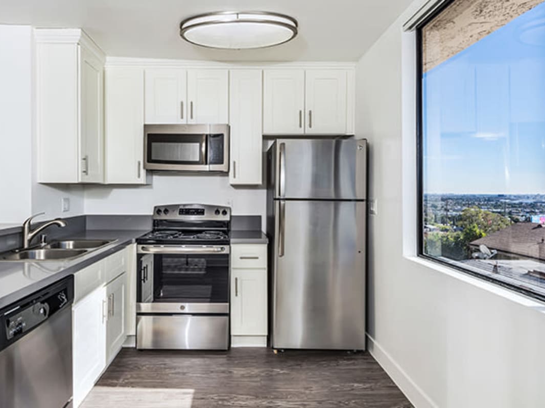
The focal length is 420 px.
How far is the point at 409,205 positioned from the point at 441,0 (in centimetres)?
114

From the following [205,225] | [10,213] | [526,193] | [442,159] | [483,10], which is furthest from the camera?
[205,225]

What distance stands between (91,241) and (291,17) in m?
2.07

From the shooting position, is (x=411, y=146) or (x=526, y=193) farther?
(x=411, y=146)

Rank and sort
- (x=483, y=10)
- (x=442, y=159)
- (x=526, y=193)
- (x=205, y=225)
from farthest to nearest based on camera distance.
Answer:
(x=205, y=225)
(x=442, y=159)
(x=483, y=10)
(x=526, y=193)

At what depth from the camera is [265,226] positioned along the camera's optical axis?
3.85 meters

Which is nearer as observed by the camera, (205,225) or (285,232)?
(285,232)

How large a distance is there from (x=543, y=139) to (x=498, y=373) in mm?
904

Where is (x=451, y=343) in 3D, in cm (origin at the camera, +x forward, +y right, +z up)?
(203, 86, -67)

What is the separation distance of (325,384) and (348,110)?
2.21 metres

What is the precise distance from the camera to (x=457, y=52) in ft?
6.96

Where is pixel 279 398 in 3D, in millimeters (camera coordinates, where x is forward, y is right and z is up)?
(2539, 43, -1183)

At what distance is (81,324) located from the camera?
2.25m

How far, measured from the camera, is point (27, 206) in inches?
111

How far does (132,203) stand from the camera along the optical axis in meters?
3.84

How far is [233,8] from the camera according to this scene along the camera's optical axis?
2534 millimetres

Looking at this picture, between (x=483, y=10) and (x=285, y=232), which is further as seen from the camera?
(x=285, y=232)

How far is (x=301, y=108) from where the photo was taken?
3605 mm

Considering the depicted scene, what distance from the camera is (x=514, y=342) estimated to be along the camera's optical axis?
1.56 m

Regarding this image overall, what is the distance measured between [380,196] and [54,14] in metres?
2.51

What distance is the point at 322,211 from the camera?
3161 millimetres

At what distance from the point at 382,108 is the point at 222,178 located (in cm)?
161

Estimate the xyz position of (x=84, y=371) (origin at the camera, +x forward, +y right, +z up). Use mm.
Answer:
(2298, -1051, -933)
